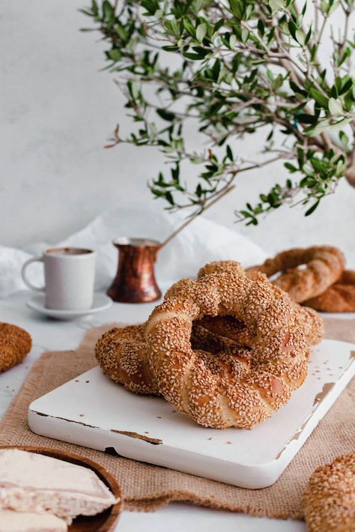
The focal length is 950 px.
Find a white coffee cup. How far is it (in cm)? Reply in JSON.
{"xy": [66, 278], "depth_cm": 128.6}
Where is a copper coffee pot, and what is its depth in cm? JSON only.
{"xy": [135, 271], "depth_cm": 139.6}
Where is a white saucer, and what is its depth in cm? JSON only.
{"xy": [69, 314], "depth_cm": 127.0}
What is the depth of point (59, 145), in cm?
156.0
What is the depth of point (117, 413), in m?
0.966
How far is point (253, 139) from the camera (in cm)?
160.8
